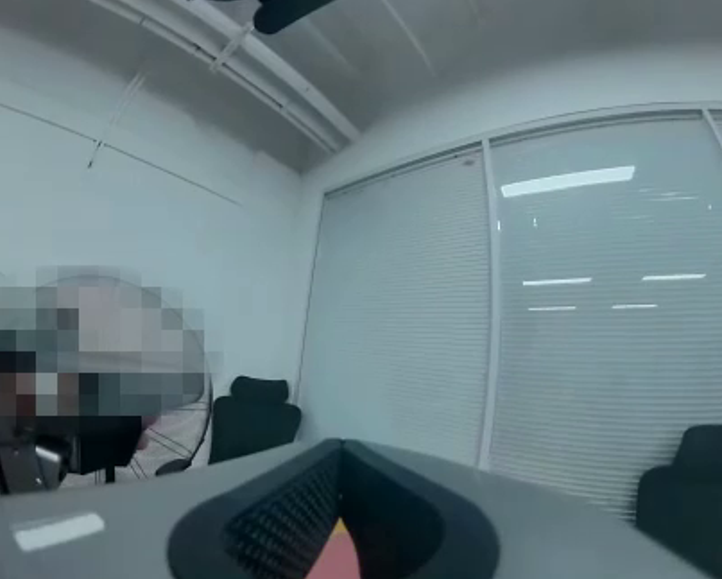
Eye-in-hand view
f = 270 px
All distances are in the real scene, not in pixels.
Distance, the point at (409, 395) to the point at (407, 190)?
1.09 m.
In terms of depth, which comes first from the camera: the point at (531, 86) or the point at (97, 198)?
The point at (97, 198).
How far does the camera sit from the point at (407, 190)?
1.49 m.
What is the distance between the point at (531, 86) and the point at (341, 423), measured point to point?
2.11 m.
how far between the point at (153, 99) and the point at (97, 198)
0.76 m.
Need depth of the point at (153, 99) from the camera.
1.24 m.
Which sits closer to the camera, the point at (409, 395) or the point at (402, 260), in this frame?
The point at (409, 395).
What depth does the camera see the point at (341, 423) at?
1.35 m.
